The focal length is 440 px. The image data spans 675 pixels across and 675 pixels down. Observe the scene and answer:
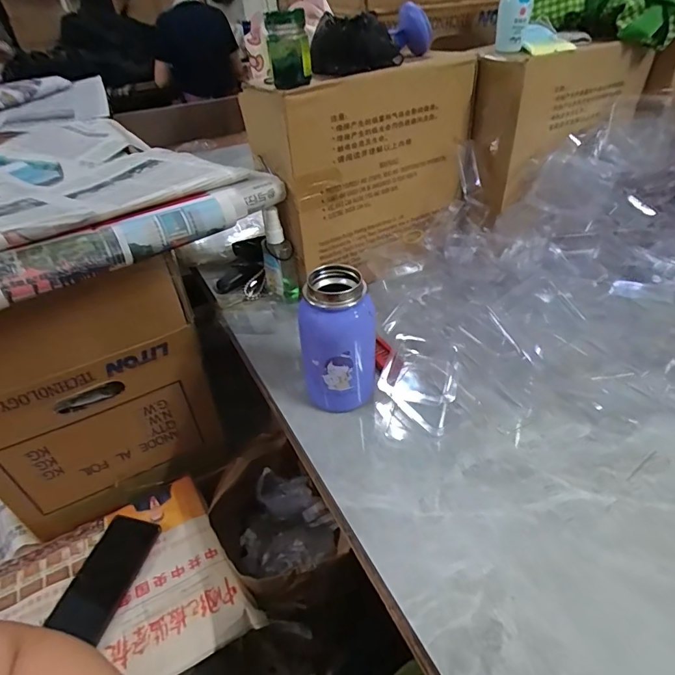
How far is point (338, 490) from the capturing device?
1.323 ft

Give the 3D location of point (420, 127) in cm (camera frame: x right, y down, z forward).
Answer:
(10.9, -27.6, 58.5)

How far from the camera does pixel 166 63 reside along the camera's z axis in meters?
2.270

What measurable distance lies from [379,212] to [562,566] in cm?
46.1

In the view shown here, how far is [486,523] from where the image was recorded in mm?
370

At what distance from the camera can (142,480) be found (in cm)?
74.5

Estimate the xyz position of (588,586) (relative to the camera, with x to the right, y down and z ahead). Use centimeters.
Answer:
(18.4, 18.2, 32.5)

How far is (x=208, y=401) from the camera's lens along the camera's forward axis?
73.1 centimetres

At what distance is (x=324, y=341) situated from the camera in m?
0.413

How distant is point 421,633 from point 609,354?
37.1cm

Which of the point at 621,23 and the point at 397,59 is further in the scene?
the point at 621,23

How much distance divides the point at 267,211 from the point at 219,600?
511 mm

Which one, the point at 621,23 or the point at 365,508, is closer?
the point at 365,508

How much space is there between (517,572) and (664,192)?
0.523 meters

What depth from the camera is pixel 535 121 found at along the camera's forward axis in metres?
0.591

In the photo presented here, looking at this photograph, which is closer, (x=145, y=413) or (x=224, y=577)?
(x=224, y=577)

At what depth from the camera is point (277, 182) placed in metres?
0.544

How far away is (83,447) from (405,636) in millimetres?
536

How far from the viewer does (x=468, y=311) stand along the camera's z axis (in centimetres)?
52.0

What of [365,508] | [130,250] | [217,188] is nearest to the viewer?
[365,508]

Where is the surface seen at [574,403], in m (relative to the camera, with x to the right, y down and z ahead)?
(0.248, 0.069, 0.464)

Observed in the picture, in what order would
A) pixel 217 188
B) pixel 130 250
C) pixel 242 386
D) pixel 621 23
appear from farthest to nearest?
pixel 242 386 > pixel 621 23 > pixel 217 188 > pixel 130 250

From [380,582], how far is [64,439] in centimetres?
50.6
